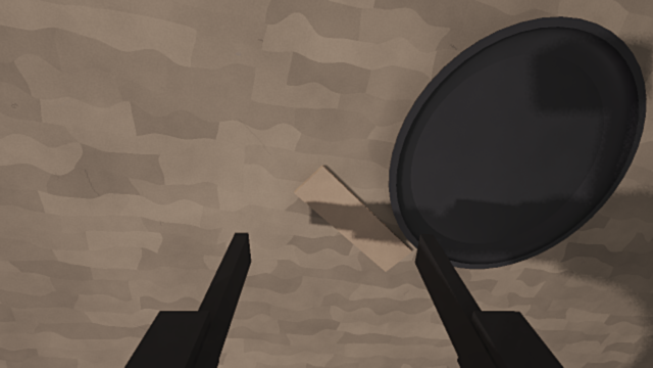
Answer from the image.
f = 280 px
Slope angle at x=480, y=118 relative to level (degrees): 0°
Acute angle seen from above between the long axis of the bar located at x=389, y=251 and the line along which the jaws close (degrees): 45°
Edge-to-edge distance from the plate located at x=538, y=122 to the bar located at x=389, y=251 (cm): 0.9 cm
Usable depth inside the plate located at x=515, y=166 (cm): 0.9 cm
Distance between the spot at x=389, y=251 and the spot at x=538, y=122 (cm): 13.6 cm
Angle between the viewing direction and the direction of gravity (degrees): 25°
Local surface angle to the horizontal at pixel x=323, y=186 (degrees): 0°
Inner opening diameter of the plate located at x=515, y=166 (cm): 16.5 cm
